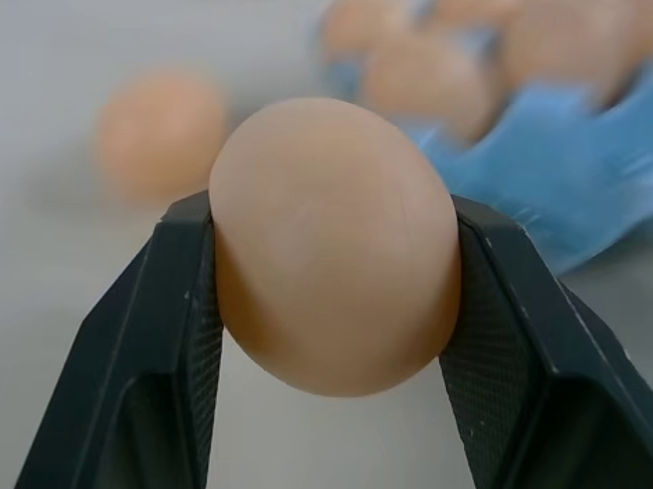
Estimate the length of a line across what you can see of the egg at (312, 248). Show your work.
Actual size ≈ 3.5 cm
Edge pixels: (215, 257), (456, 236)
Apparent size = √((456 − 215)² + (257 − 236)²) = 242 px
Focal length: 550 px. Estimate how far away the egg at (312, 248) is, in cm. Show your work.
Depth = focal length × actual size ÷ apparent size = 550 × 3.5 ÷ 242 = 8.0 cm
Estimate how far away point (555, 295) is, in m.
0.067
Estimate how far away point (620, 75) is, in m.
0.162
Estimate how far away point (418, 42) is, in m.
0.174
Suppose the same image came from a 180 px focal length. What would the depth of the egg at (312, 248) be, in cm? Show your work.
Depth = focal length × actual size ÷ apparent size = 180 × 3.5 ÷ 242 = 2.6 cm
